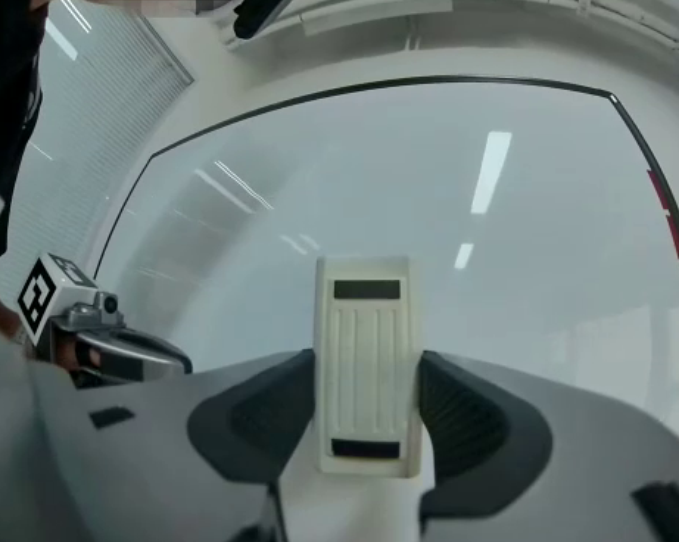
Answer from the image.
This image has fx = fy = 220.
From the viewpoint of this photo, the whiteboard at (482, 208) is 17.8 cm away.
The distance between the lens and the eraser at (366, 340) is 10.0 cm.
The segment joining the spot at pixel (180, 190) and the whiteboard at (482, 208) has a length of 53.9 cm.
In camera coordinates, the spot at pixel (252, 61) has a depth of 118.0 cm.
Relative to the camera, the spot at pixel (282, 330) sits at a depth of 21.8 cm.
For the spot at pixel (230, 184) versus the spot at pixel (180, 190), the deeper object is the spot at pixel (180, 190).
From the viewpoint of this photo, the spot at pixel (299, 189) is 26.9 cm away.
